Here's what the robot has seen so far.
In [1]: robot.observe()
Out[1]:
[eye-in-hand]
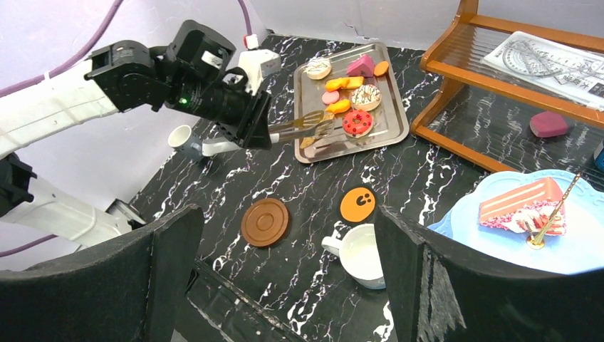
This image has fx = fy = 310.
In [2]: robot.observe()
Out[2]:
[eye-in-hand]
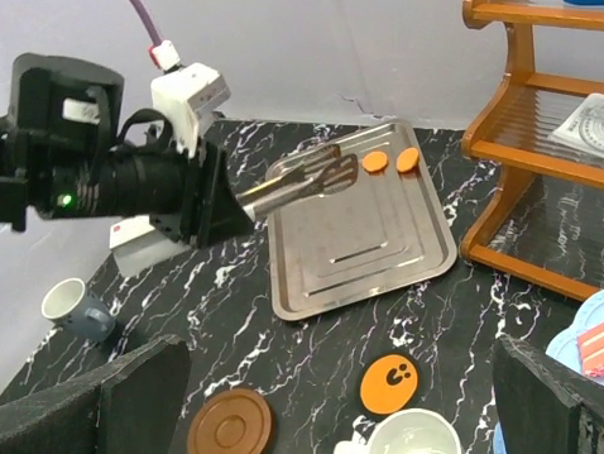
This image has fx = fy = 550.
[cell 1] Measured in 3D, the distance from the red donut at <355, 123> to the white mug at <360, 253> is 0.31m.
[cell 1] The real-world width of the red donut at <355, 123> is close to 0.07m.
